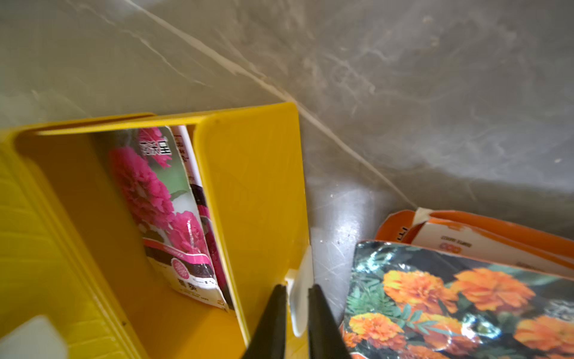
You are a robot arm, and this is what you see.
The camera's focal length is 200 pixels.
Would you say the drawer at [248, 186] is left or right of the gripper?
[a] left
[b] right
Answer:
a
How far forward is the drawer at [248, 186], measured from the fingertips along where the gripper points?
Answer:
0.5 cm.
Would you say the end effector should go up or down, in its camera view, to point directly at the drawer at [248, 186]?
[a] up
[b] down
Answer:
a
